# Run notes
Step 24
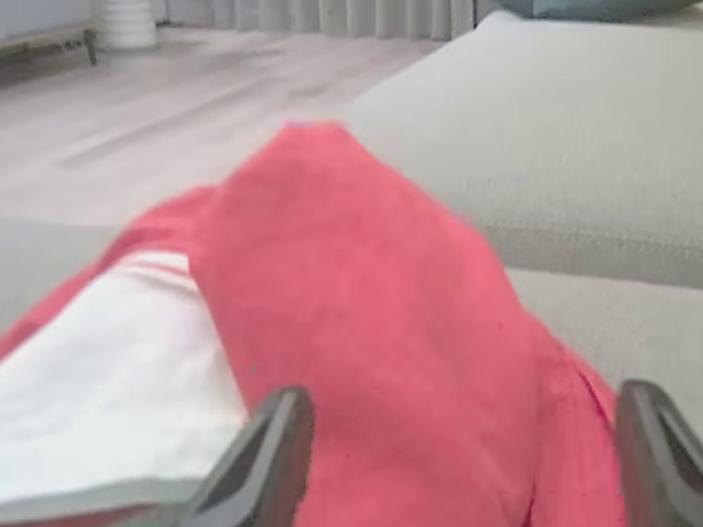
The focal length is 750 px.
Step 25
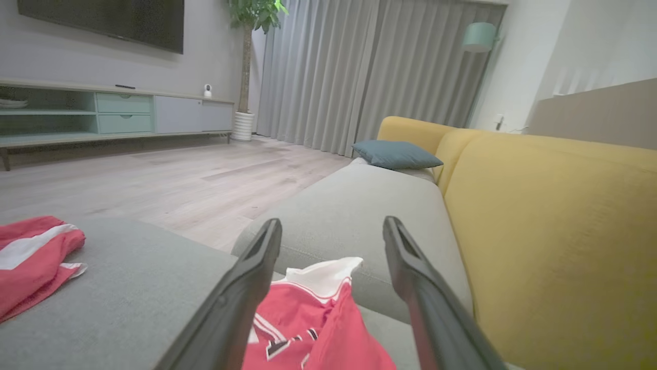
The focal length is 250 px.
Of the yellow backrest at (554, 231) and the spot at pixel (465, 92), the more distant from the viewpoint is the spot at pixel (465, 92).
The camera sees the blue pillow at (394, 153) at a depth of 1.58 m.
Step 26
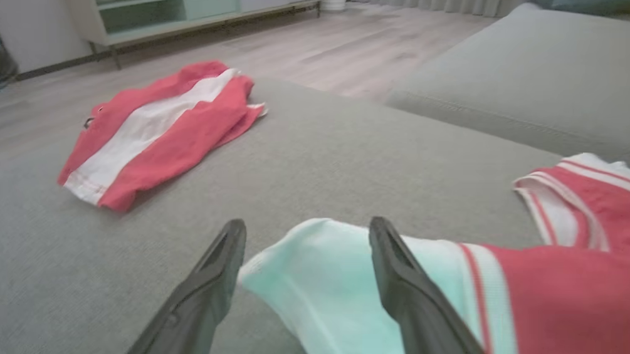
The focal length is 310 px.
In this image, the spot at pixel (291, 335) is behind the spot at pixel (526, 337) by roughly 0.04 m.
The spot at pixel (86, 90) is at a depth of 1.56 m.
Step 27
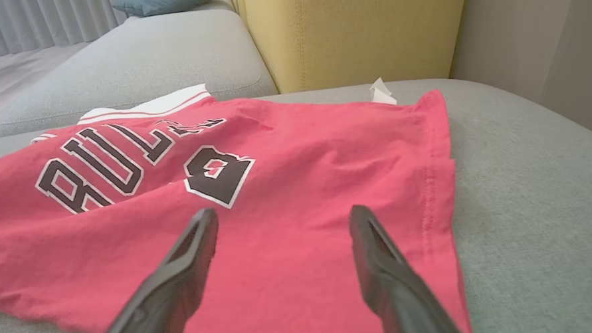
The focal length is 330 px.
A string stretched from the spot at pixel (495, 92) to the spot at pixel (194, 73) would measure 0.51 m.
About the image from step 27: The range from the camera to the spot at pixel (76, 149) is 0.23 m.
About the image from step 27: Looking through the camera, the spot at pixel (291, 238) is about 0.20 m away.
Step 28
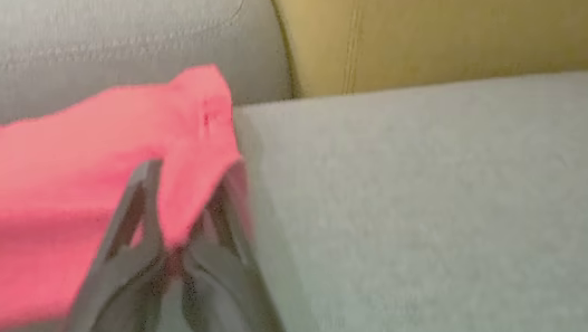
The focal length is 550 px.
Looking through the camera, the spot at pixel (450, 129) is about 0.30 m away.
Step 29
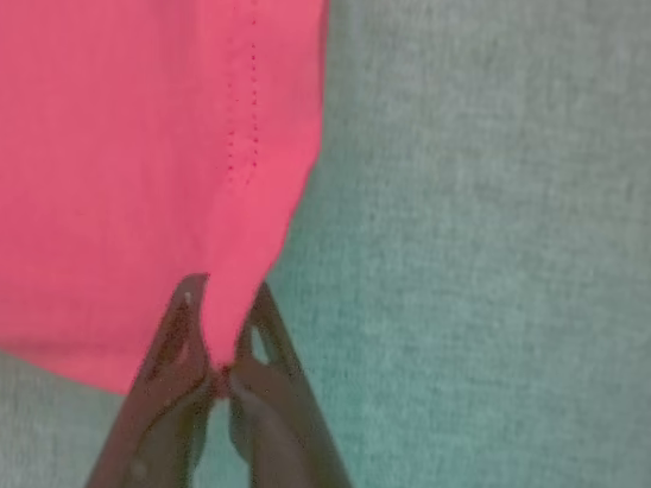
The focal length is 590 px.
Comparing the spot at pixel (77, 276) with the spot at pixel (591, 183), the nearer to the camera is the spot at pixel (77, 276).
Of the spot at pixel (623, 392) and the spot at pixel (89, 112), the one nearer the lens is the spot at pixel (89, 112).
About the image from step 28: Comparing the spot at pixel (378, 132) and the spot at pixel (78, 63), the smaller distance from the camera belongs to the spot at pixel (378, 132).
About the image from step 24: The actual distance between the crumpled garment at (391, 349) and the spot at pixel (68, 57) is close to 3.50 m.
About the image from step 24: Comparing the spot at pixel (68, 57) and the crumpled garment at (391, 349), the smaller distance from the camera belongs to the crumpled garment at (391, 349).
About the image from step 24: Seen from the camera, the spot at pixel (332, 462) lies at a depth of 0.18 m.
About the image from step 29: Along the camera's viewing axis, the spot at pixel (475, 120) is 0.13 m out.
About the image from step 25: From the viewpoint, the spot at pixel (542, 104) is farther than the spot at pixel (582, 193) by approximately 0.92 m.
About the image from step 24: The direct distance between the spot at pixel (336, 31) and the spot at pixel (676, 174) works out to 3.53 m.
